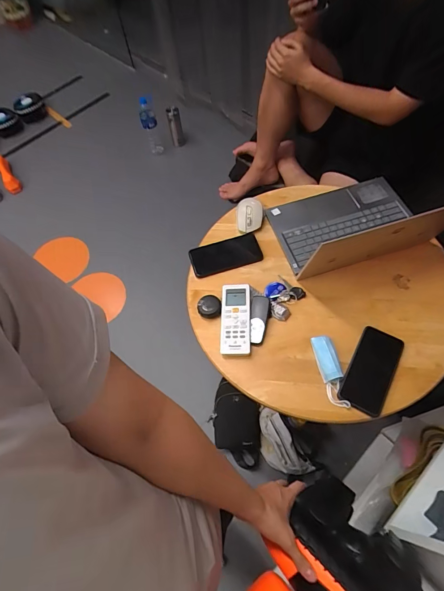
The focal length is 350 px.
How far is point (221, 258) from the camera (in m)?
0.83
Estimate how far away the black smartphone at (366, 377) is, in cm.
66.9
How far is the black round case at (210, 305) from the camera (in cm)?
75.8
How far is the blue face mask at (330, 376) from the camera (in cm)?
66.3
